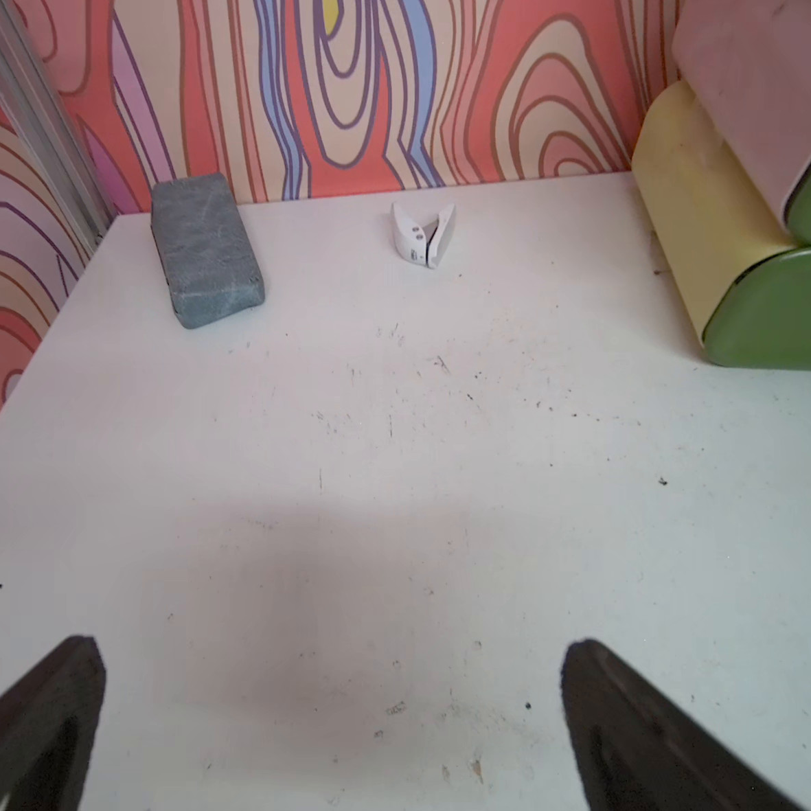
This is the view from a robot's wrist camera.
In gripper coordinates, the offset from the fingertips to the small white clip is six centimetres right, four centimetres up and thirty centimetres forward.
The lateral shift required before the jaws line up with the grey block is ten centimetres left.
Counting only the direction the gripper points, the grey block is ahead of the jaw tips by thirty-one centimetres.
